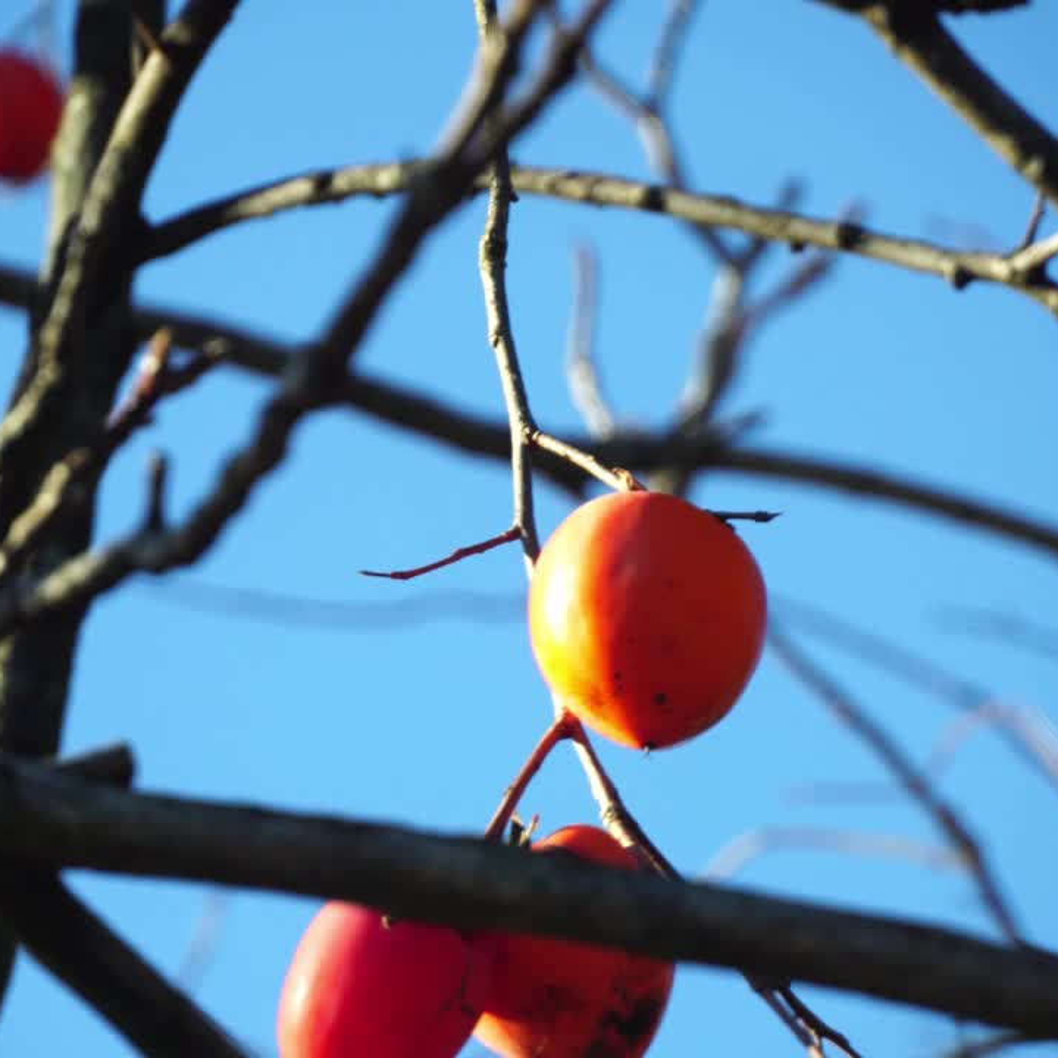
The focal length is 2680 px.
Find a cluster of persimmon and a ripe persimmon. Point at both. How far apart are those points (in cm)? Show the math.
Cluster of persimmon: pixel (635, 688), depth ≈ 65.7 cm
Ripe persimmon: pixel (647, 616), depth ≈ 64.7 cm
Difference in the image plane ≈ 1.8 cm
Depth difference = 65.7 - 64.7 = 1.0 cm
Straight-line distance = sqrt(difference in the image plane^2 + depth difference^2) = sqrt(1.8^2 + 1.0^2) = 2.1 cm
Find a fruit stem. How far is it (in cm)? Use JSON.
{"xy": [616, 804], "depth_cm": 64.5}
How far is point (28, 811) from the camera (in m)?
0.497
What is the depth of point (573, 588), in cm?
65.5
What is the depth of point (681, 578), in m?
0.655
